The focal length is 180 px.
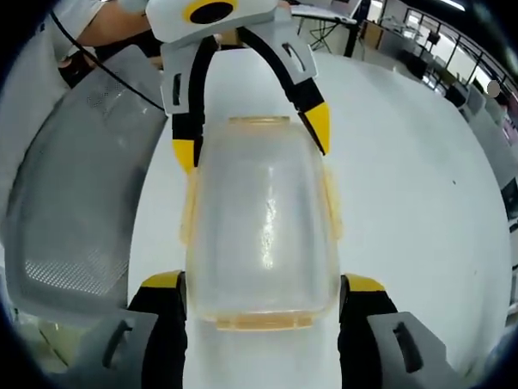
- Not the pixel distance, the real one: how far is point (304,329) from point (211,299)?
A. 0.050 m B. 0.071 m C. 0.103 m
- C
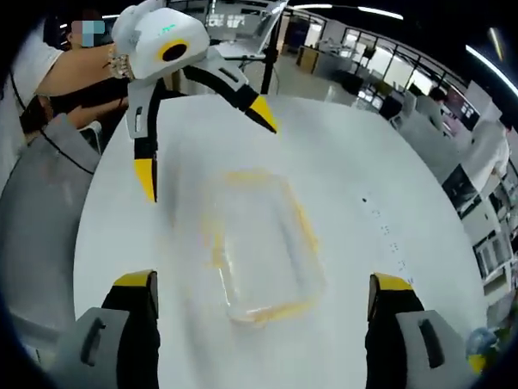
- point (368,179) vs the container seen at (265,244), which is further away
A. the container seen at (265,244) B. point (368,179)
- B
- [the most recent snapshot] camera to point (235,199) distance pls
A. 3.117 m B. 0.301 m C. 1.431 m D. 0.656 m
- B
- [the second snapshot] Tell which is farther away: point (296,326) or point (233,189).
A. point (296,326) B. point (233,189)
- B
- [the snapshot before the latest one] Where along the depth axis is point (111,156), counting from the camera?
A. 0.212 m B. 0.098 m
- A
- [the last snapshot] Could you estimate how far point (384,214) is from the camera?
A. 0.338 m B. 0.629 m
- A
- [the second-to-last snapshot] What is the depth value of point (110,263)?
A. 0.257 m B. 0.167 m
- B
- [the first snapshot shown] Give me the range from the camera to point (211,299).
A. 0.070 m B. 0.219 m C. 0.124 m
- C
